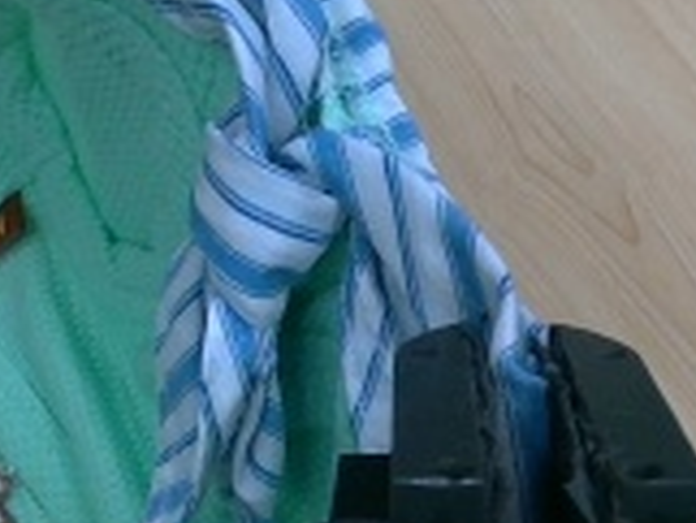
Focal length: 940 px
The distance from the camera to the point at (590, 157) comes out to 0.283 meters.
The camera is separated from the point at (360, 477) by 0.082 meters.
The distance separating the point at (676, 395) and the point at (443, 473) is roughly 0.195 meters.
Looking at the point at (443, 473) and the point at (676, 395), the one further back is the point at (676, 395).
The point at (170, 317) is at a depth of 0.104 meters.
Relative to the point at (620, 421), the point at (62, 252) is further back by 0.131 meters.
